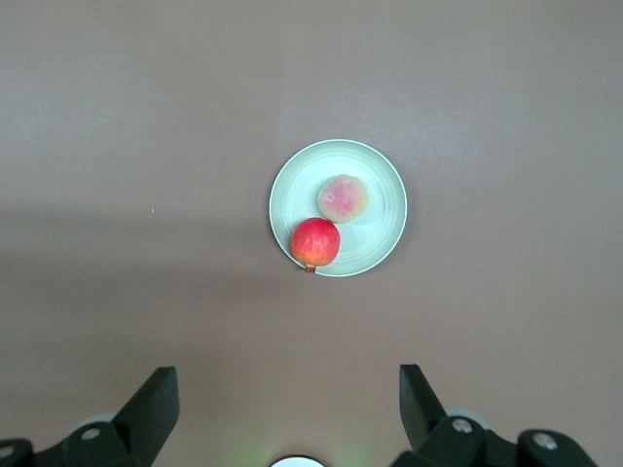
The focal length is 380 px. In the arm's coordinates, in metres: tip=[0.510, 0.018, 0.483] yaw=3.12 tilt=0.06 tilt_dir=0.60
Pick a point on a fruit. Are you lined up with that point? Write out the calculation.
Fruit: at (314, 245)
Spot straight below the gripper: (316, 233)
Error right in the image ≈ -0.004 m
Error up in the image ≈ -0.017 m
Image right, in the arm's axes = (cos(yaw), sin(yaw)) = (cos(3.12), sin(3.12)) = (-1.000, 0.022)
Image up, in the arm's axes = (-sin(yaw), cos(yaw)) = (-0.022, -1.000)
Move = error right · image right + error up · image up = -0.004 · (-1.000, 0.022) + (-0.017) · (-0.022, -1.000) = (0.004, 0.017) m
Target = tip + move = (0.510, 0.018) + (0.004, 0.017) = (0.514, 0.035) m
Distance to move = √(0.004² + 0.017²) = 0.017 m
Lined up (within 0.02 m)? 0.017 < 0.02, so yes
